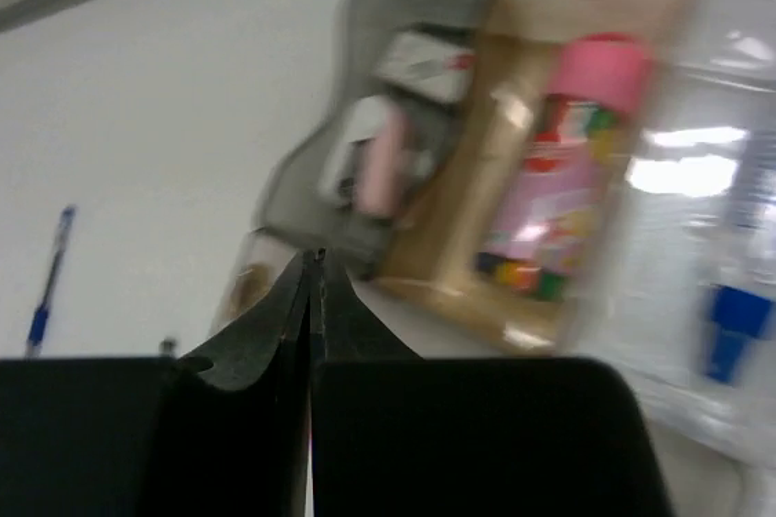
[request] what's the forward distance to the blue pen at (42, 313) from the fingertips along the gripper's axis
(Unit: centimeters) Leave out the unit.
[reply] 13.0
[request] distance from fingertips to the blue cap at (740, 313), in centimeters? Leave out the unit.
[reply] 19.7
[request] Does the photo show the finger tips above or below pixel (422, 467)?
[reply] above
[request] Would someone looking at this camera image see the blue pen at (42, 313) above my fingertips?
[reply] no
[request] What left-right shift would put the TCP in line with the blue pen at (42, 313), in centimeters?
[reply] 23.9 to the left
